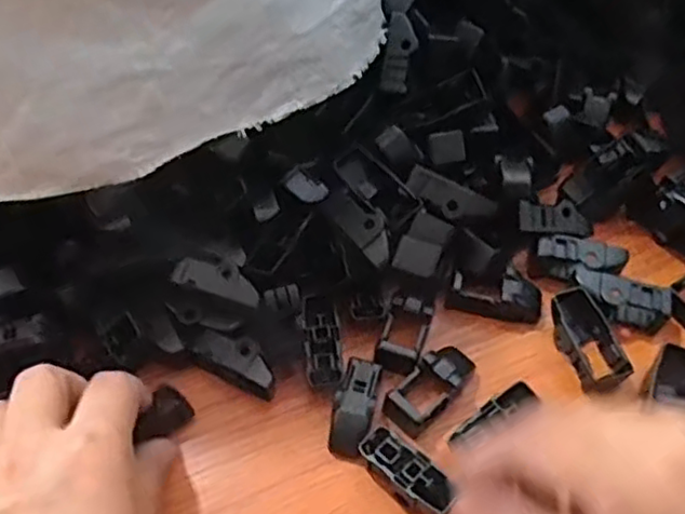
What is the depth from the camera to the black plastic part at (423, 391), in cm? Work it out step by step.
Opposite edges: (462, 352), (395, 423)
Real span parallel to the image plane ≈ 4.7 cm
Apparent span = √((462 - 395)² + (423 - 352)²) = 98 px
Focal length ≈ 700 px
Depth = focal length × real span / apparent span = 700 × 4.7 / 98 = 33.6 cm
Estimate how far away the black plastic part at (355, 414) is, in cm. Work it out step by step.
Opposite edges: (365, 360), (340, 456)
Real span parallel to the image plane ≈ 4.6 cm
Apparent span = √((365 - 340)² + (456 - 360)²) = 99 px
Depth = focal length × real span / apparent span = 700 × 4.6 / 99 = 32.5 cm
